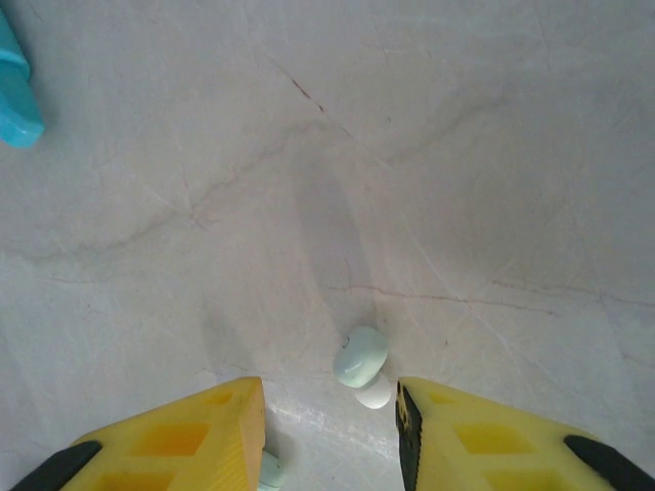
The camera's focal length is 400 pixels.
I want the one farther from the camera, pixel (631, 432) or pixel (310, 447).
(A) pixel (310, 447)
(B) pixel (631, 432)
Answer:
A
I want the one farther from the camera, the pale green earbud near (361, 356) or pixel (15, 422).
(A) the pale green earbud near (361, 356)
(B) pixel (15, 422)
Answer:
B
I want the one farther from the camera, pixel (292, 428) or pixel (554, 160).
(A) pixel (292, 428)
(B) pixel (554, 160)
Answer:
A
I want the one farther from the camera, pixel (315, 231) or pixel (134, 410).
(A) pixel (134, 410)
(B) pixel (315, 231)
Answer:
A
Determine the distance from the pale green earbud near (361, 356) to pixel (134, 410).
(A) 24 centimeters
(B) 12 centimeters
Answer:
B
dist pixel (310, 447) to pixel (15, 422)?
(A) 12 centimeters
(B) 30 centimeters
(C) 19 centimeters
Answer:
C
